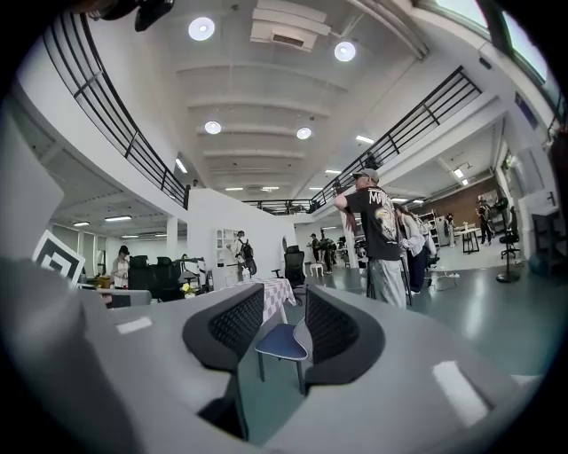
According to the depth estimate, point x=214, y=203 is 3.41 metres from the camera.
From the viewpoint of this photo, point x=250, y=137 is 3.78 metres away.
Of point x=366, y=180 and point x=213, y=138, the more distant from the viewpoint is point x=213, y=138.
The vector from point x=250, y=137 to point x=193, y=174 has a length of 2.33 metres.
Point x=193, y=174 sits 3.92 metres from the camera.
